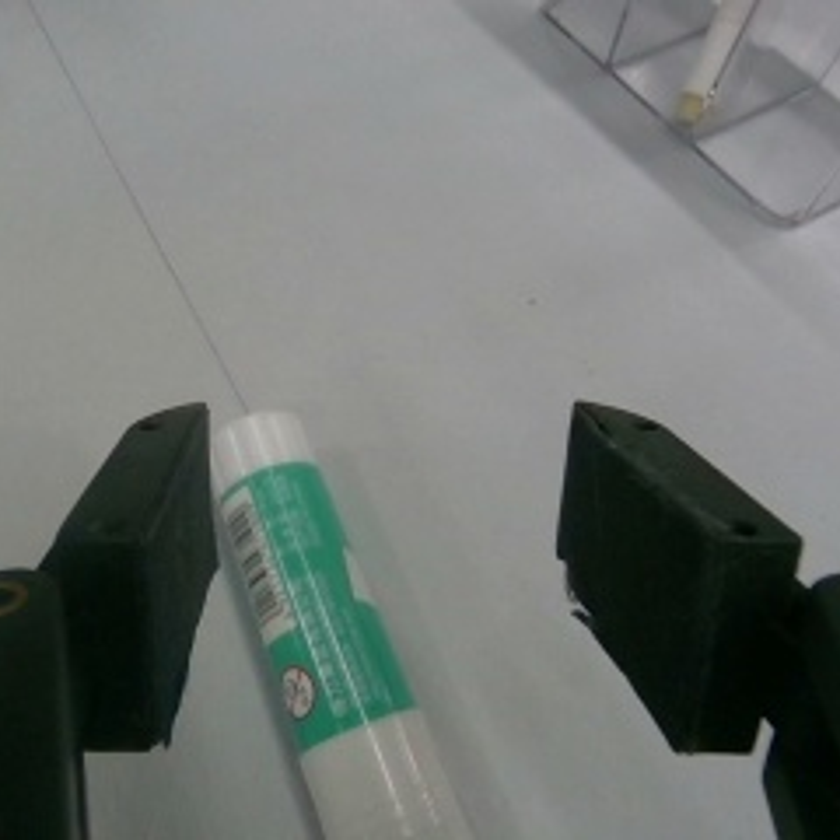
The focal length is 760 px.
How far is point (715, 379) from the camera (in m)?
0.203
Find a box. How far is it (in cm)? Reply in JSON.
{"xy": [789, 106], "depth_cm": 20.8}
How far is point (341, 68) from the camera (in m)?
0.267
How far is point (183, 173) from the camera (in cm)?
24.5
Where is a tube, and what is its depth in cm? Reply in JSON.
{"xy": [320, 617], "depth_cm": 15.1}
